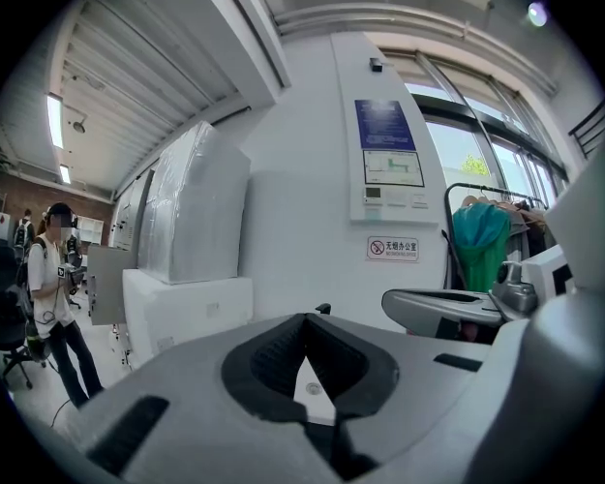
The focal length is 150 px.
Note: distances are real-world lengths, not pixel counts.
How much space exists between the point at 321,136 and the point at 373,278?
844mm

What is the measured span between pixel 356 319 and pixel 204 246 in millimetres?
725

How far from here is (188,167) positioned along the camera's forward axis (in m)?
0.422

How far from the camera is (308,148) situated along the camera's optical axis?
0.776m

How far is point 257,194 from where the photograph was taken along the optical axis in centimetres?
82.2

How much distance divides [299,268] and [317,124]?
89.5cm

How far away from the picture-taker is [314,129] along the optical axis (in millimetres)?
788

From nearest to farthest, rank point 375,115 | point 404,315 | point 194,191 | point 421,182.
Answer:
point 404,315 < point 194,191 < point 421,182 < point 375,115

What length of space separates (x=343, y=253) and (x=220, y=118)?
5.448 feet

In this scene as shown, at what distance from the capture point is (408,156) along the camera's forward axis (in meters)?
0.588

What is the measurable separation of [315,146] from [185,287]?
92.3cm

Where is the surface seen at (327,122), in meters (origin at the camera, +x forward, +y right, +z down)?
(0.773, 0.158, -0.762)

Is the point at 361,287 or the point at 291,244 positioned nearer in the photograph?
the point at 361,287

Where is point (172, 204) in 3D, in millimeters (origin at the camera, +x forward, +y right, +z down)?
(405, -452, -131)

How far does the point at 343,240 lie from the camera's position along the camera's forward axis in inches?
26.17

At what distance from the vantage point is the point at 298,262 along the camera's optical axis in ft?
2.311

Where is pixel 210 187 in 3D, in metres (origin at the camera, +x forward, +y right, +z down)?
(0.528, -0.380, -0.227)

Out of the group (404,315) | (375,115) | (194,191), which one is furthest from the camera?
(375,115)

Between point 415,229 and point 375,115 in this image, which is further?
point 375,115

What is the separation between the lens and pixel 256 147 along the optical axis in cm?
88.5

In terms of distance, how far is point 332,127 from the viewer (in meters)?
0.759

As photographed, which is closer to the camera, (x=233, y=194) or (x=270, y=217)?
(x=233, y=194)

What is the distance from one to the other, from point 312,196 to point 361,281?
0.480m
